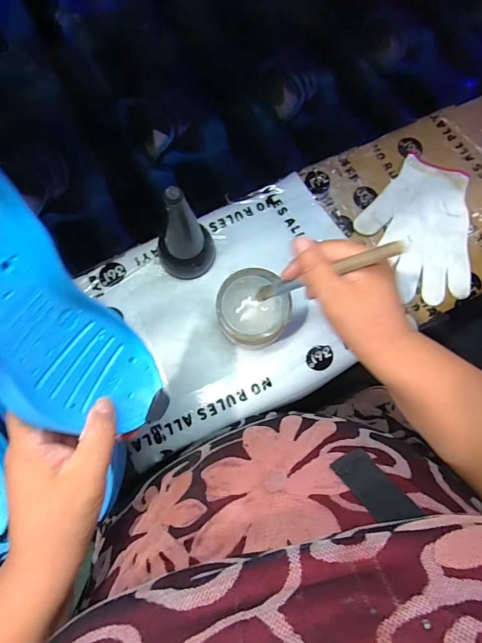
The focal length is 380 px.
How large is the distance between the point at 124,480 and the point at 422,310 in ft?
1.315

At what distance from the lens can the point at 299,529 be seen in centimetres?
24.0

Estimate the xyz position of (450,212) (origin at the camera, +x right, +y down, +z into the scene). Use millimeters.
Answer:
(271, -141, 497)

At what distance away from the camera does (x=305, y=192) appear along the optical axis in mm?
500

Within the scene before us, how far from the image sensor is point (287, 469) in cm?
27.8

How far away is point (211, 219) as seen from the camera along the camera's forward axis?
0.489 metres

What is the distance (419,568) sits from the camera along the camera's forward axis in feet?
0.566

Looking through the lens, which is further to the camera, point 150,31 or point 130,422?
point 150,31

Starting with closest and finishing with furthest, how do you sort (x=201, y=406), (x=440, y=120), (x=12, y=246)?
(x=12, y=246) < (x=201, y=406) < (x=440, y=120)

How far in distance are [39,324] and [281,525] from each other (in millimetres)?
198

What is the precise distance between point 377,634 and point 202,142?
0.575 m

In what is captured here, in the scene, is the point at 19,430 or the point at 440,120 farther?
the point at 440,120

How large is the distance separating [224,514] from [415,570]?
126 mm

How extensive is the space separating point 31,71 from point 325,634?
29.51 inches

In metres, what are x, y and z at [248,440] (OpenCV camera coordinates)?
(0.006, 0.099, 0.319)

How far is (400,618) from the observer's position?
0.149 metres

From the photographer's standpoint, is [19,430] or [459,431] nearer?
[19,430]

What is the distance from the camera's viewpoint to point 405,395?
0.961 feet

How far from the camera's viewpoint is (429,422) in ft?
0.964

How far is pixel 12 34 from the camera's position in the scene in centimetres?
60.7

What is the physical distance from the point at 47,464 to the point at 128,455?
7.25 inches

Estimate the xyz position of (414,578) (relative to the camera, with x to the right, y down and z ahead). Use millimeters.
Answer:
(76, 112, 168)

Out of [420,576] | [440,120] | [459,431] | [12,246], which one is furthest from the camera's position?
[440,120]
